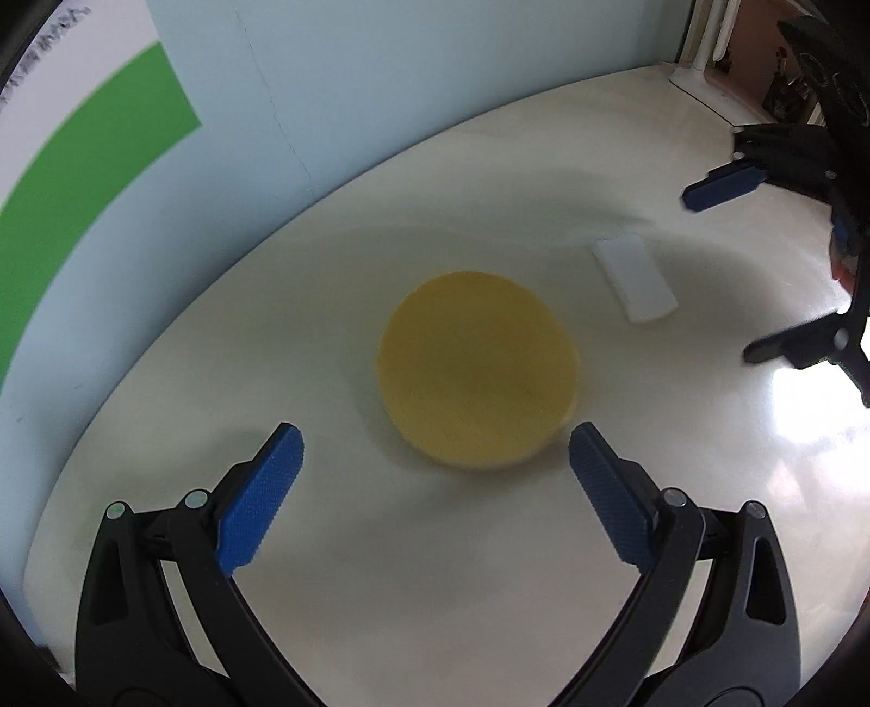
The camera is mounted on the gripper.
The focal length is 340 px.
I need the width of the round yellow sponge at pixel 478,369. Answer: 2.9 in
